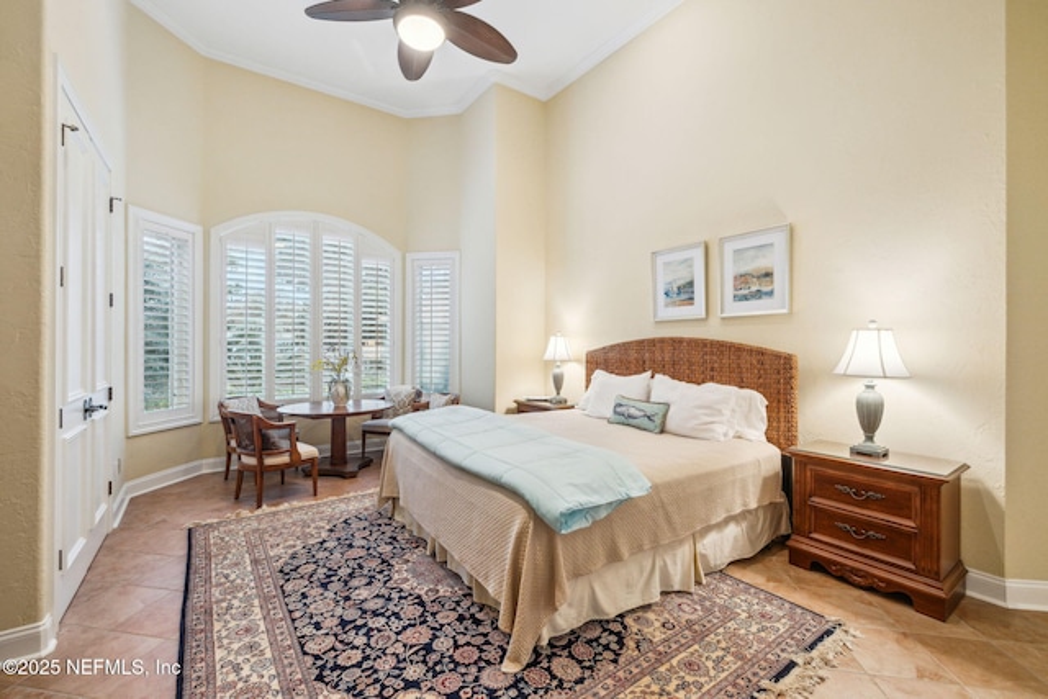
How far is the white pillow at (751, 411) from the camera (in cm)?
322.9
